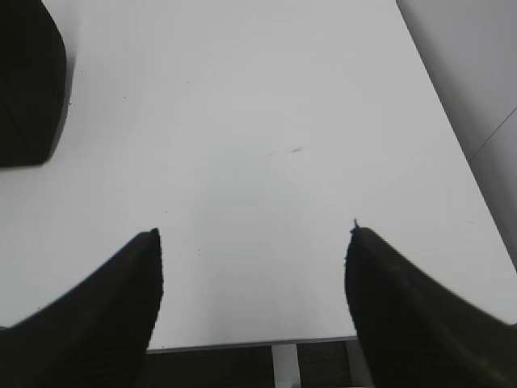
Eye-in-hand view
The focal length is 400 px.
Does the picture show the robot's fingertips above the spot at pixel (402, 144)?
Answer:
no
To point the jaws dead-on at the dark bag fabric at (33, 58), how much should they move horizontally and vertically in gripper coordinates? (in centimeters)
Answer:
left by 19.1 cm / up by 2.4 cm
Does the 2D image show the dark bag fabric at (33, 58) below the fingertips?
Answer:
no
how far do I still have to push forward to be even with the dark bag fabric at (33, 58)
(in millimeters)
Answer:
270 mm
